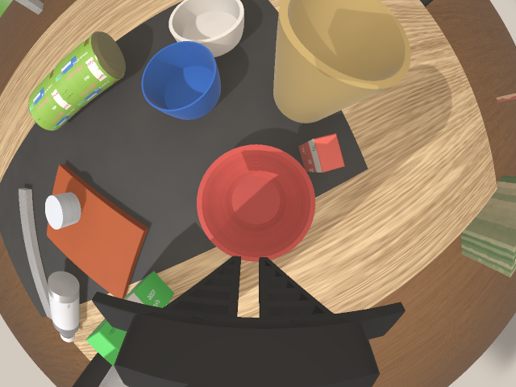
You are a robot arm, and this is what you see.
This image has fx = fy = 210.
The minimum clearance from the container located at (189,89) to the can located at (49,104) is 4.7 cm.
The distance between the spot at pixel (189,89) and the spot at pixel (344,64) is 15.0 cm.
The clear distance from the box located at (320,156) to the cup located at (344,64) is 1.6 cm.
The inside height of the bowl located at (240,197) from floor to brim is 2.6 cm.
